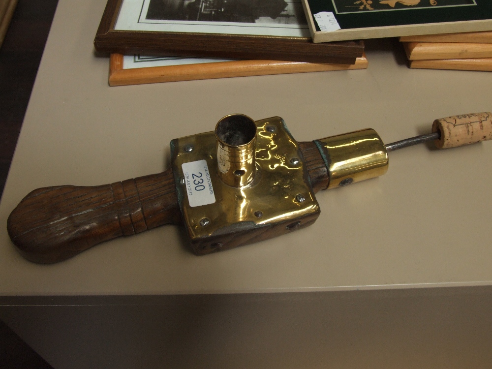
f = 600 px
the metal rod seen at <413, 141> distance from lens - 0.53 metres
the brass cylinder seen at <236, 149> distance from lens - 0.44 metres
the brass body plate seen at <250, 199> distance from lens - 0.47 metres
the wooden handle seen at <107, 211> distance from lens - 0.46 metres
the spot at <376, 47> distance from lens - 0.63 metres
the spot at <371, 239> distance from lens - 0.50 metres
